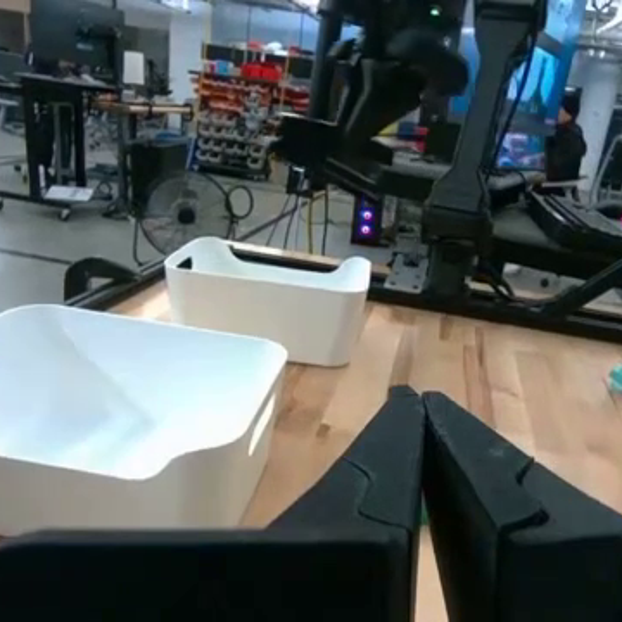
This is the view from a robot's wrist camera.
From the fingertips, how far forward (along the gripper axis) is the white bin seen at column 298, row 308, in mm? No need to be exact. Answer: Approximately 388 mm.
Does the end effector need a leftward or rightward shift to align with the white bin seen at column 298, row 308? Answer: Left!
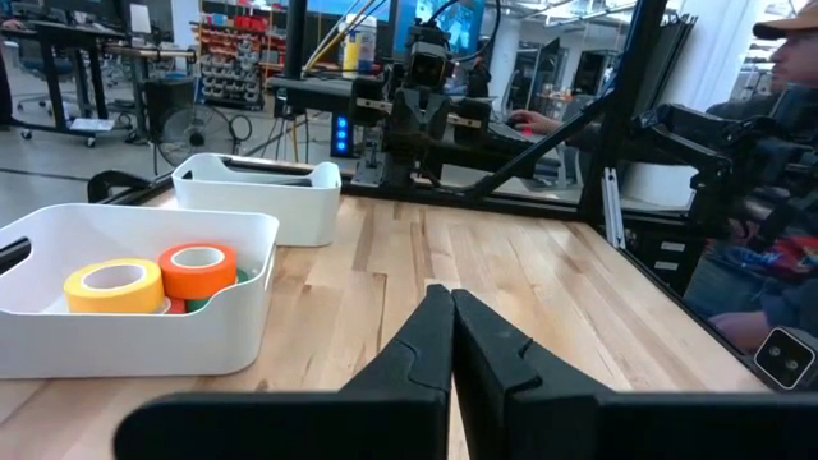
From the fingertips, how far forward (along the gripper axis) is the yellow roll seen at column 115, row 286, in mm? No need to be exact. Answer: Approximately 179 mm.
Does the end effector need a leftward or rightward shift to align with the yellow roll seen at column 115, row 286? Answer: Left!
